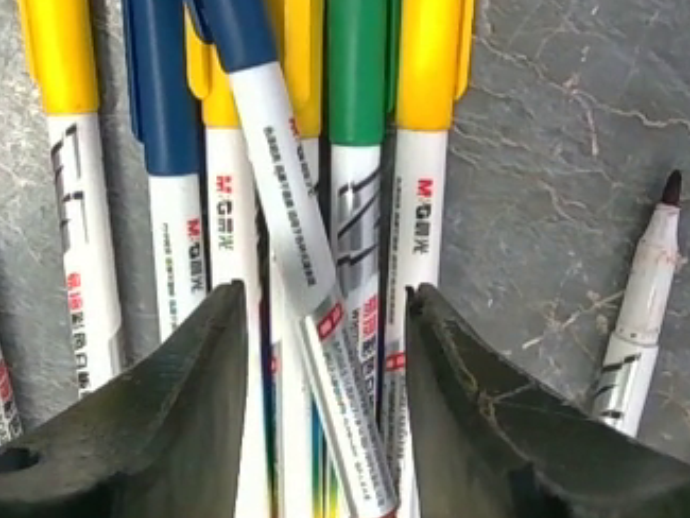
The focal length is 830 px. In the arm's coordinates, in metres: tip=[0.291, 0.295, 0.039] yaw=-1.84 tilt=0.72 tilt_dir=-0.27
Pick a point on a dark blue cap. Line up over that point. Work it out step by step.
Dark blue cap: pixel (162, 107)
Where the gripper would land: (325, 301)
Gap right in the picture ~ -0.032 m
Gap up in the picture ~ 0.036 m
Picture right, in the arm's axes = (cos(yaw), sin(yaw)) = (cos(-1.84), sin(-1.84)) = (-0.266, -0.964)
Picture up, in the arm's axes = (-sin(yaw), cos(yaw)) = (0.964, -0.266)
Move = gap right * picture right + gap up * picture up = -0.032 * (-0.266, -0.964) + 0.036 * (0.964, -0.266) = (0.043, 0.021) m
Goal = tip + move = (0.291, 0.295) + (0.043, 0.021) = (0.334, 0.316) m
Distance to move = sqrt(0.043**2 + 0.021**2) = 0.048 m
Lined up to begin with (within 0.02 m)? 0.048 >= 0.02, so no
